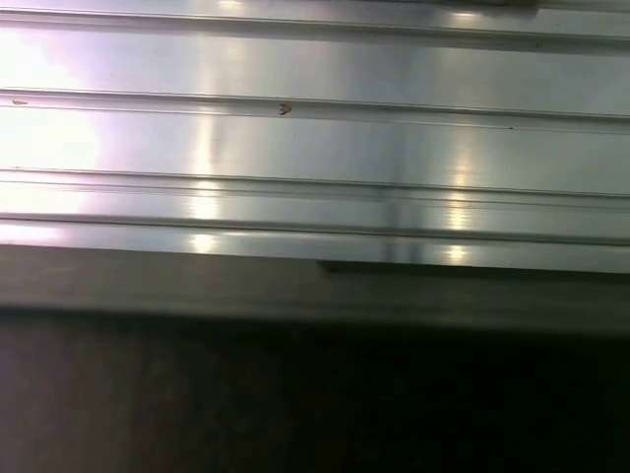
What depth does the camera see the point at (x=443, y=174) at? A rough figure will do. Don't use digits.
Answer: Two hundred four millimetres
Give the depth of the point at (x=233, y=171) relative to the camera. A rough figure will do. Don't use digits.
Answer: Two hundred two millimetres
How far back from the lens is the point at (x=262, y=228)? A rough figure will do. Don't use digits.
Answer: Two hundred six millimetres
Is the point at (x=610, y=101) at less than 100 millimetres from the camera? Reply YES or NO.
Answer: NO
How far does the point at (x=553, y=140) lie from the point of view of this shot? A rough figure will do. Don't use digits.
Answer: Two hundred three millimetres
